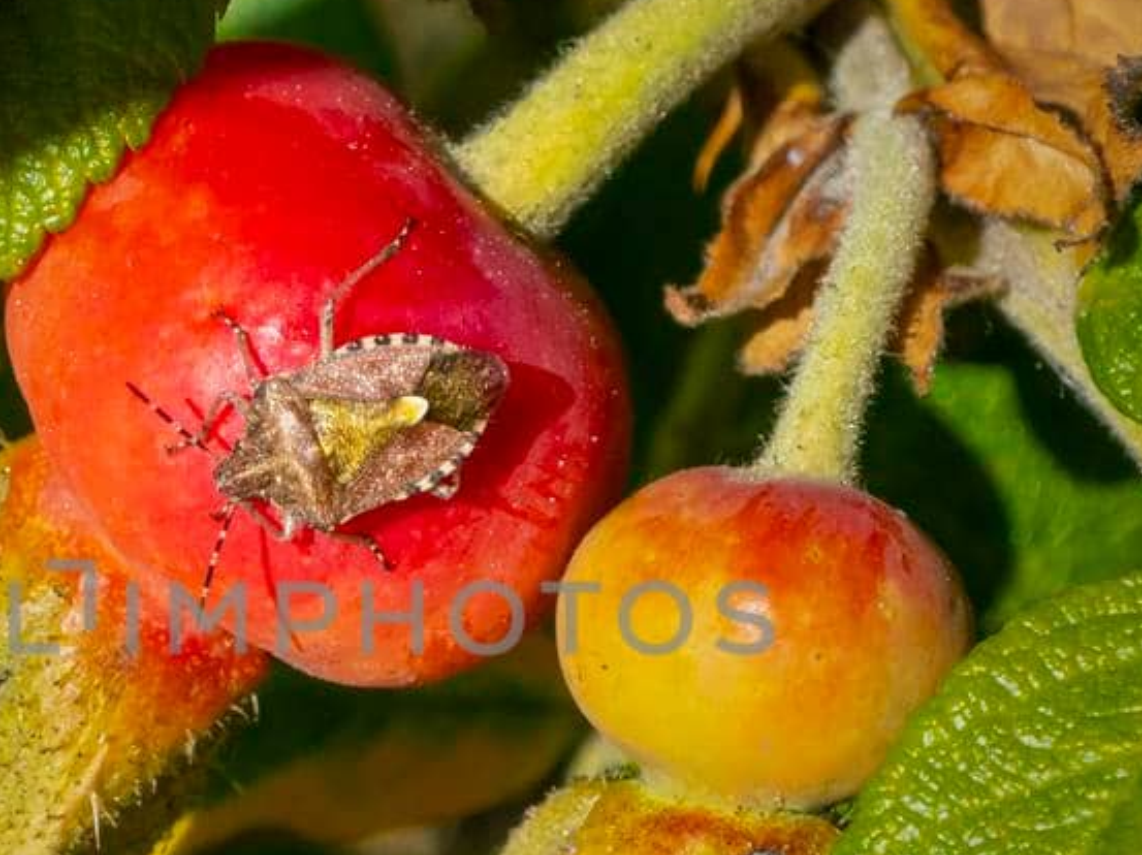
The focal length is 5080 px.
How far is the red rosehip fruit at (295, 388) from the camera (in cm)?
19.7
